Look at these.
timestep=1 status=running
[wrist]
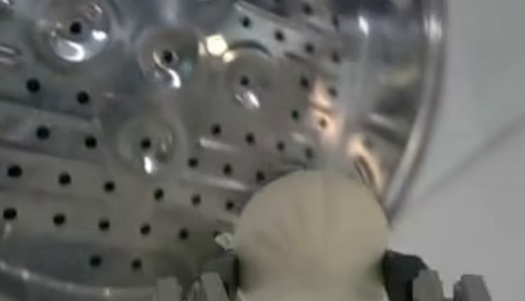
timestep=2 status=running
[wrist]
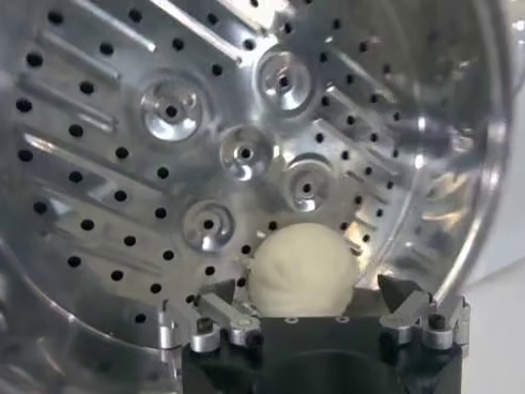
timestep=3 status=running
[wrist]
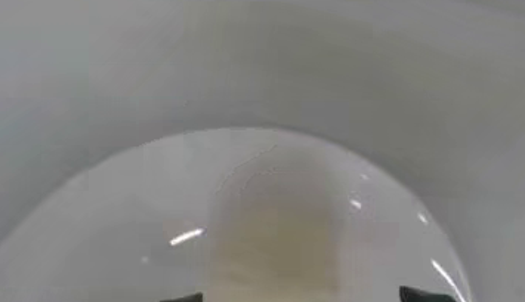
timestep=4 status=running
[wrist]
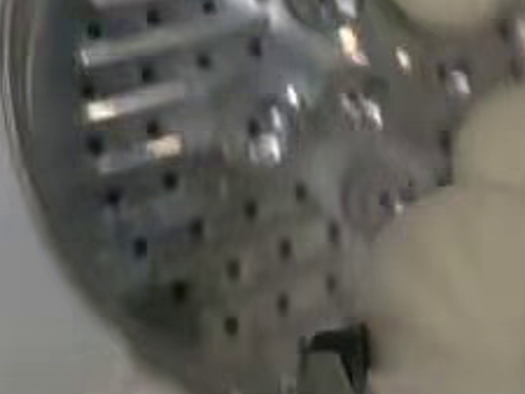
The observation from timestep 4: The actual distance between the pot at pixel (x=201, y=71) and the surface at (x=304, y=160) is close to 0.061 meters.
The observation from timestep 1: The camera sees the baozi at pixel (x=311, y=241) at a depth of 0.225 meters.
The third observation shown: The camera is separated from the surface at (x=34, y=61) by 0.271 meters.
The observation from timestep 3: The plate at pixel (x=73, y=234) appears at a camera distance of 0.254 meters.
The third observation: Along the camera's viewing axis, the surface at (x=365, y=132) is 0.319 meters out.
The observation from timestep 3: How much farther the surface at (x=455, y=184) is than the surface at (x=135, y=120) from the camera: 0.053 meters.
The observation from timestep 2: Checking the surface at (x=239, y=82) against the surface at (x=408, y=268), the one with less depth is the surface at (x=239, y=82).
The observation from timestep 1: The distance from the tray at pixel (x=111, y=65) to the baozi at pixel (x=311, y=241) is 0.143 meters.
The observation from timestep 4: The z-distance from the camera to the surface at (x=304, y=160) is 0.369 meters.
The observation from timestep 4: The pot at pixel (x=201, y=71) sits 0.360 meters from the camera.
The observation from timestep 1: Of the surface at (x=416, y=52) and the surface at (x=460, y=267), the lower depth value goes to the surface at (x=416, y=52).
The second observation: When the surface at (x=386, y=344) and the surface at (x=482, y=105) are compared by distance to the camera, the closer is the surface at (x=386, y=344).
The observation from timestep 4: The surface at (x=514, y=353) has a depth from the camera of 0.217 meters.
